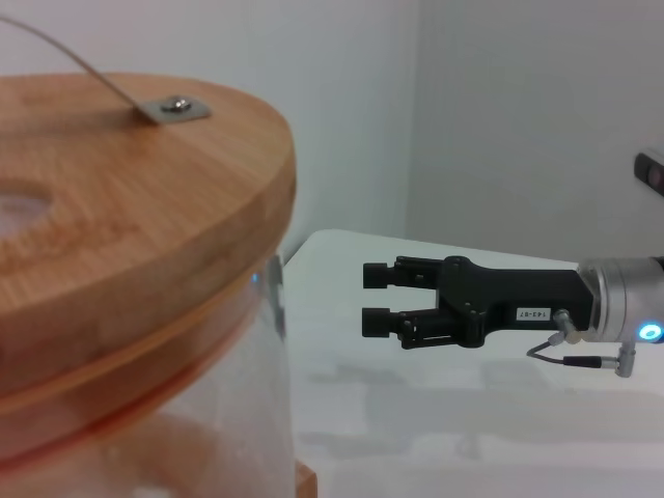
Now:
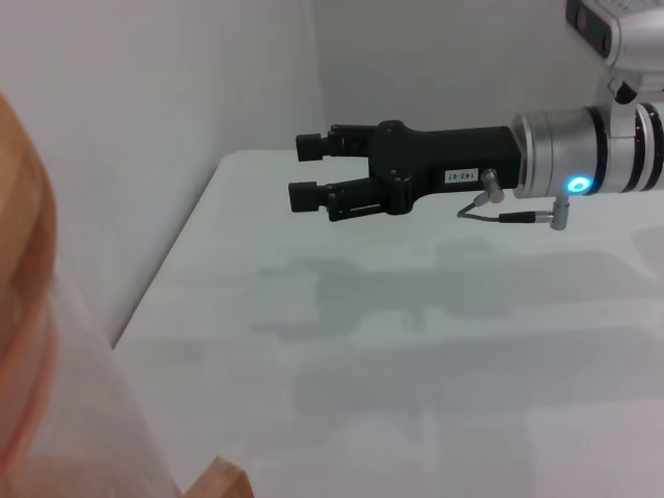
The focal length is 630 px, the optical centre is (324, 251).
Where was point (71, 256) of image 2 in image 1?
hidden
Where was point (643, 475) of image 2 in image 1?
out of view
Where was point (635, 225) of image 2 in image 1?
out of view
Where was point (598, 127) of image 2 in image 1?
out of view
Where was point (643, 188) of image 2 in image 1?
out of view
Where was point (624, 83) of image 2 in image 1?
out of view
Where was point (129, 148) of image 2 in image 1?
hidden
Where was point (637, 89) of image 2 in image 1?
out of view
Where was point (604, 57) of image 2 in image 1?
out of view
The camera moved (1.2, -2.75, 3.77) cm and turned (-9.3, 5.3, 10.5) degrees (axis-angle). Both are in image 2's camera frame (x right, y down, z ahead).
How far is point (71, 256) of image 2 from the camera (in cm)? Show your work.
In image 1: hidden, so can't triangulate
Estimated depth ≈ 46.0 cm
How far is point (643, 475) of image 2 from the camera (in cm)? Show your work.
In image 1: out of view, so can't triangulate
Estimated depth ≈ 36.6 cm
